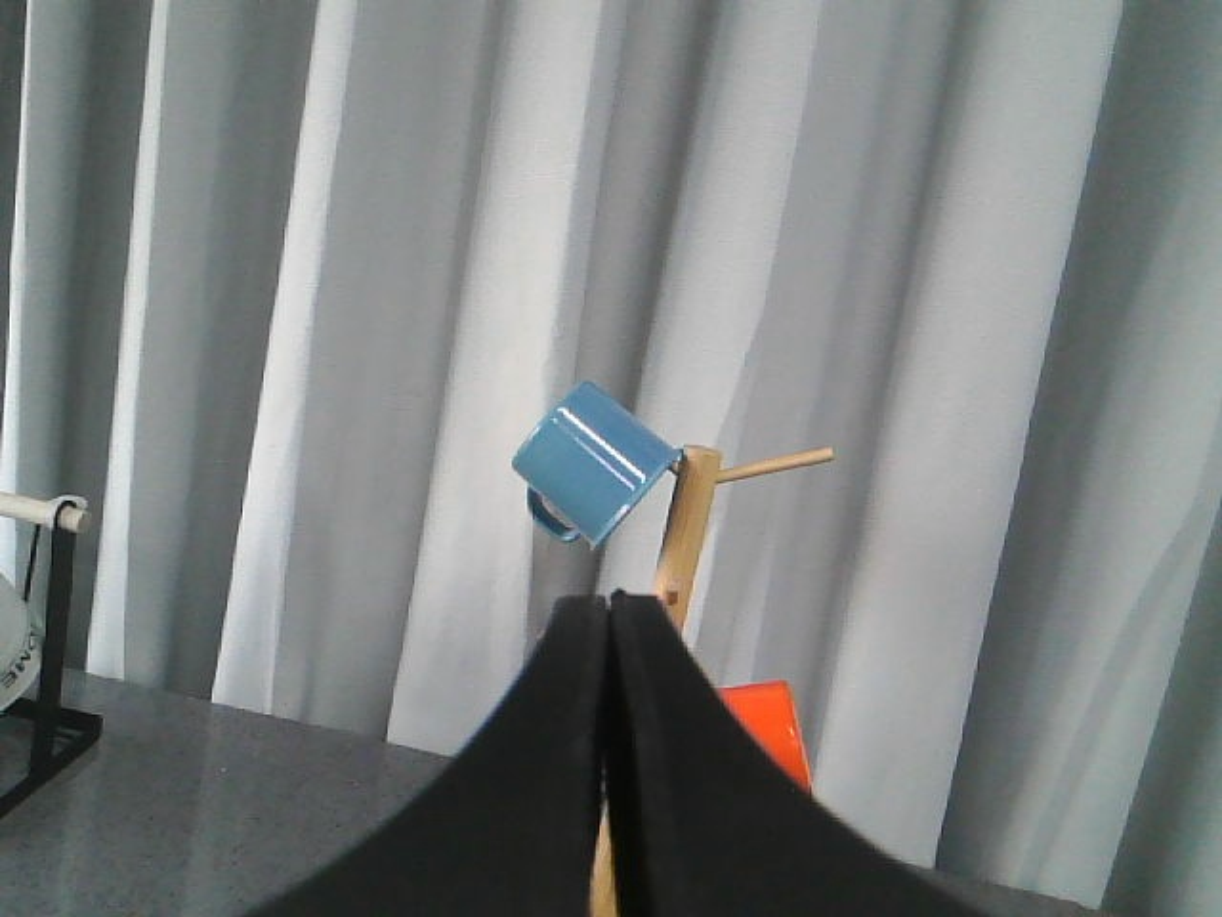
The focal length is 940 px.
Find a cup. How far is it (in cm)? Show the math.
Position in the image: (592, 459)
Edge pixels: (539, 422), (632, 508)
Apparent span = √((632 − 539)² + (508 − 422)²) = 127 px
Actual span ≈ 6.8 cm
Distance = focal length × actual span / apparent span = 940 × 6.8 / 127 = 50.3 cm
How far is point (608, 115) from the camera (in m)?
0.615
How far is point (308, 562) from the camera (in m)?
0.691
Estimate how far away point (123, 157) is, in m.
0.655
